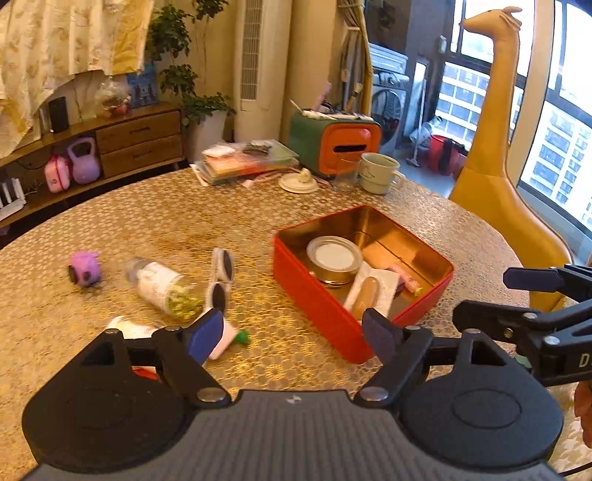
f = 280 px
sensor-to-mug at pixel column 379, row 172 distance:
57 cm
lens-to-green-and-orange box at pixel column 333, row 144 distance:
57 cm
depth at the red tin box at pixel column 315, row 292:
29 cm
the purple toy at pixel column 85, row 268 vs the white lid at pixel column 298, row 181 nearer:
the purple toy
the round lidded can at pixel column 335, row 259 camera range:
38 cm
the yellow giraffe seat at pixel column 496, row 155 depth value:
79 cm
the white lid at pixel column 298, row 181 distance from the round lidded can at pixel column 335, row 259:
29 cm
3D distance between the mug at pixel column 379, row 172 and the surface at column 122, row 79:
158 cm
